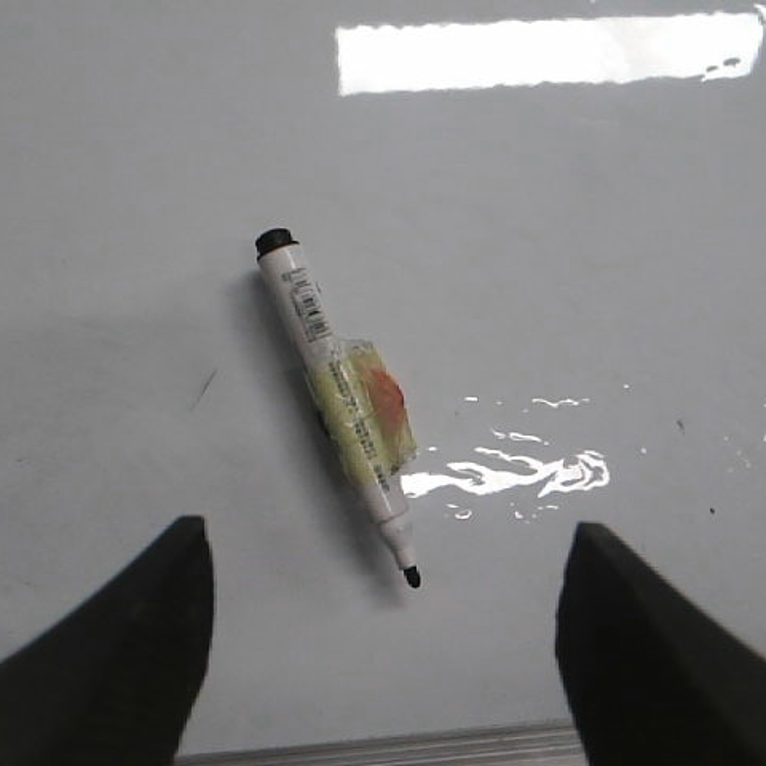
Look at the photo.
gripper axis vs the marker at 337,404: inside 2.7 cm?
No.

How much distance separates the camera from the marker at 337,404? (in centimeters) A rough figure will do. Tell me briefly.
The marker at 337,404 sits about 26 cm away.

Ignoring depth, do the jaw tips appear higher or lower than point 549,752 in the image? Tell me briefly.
The jaw tips are higher in the image.

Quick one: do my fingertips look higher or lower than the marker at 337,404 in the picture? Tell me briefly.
In the picture, the fingertips appear lower than the marker at 337,404.

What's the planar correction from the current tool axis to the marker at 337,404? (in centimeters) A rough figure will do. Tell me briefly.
Go 2 cm left and 4 cm down.

